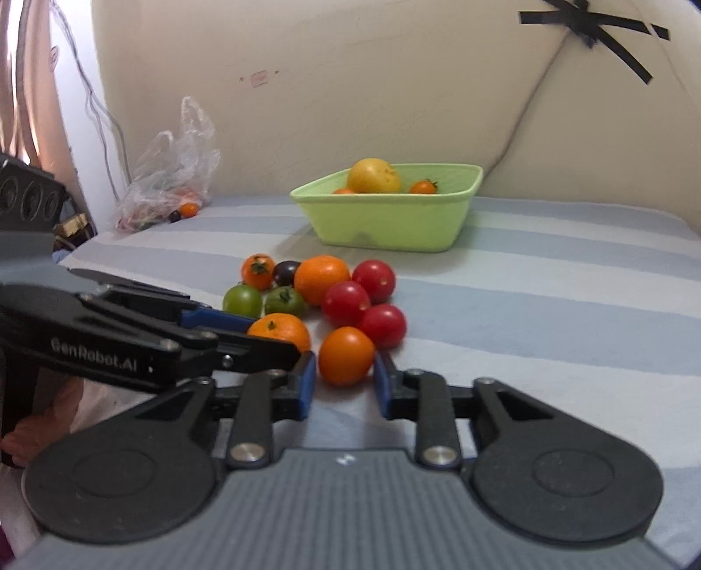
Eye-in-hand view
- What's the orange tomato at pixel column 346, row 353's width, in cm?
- 2.4 cm.
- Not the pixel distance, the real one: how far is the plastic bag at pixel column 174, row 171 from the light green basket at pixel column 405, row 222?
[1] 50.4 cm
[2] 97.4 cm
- [1] 50.4 cm
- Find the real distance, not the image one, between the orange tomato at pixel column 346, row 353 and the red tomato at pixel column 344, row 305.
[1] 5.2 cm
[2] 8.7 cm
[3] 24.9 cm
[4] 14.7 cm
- [1] 5.2 cm
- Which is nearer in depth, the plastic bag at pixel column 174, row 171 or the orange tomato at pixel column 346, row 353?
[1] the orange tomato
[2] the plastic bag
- [1] the orange tomato
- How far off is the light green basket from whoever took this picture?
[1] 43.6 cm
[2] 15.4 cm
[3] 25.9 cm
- [3] 25.9 cm
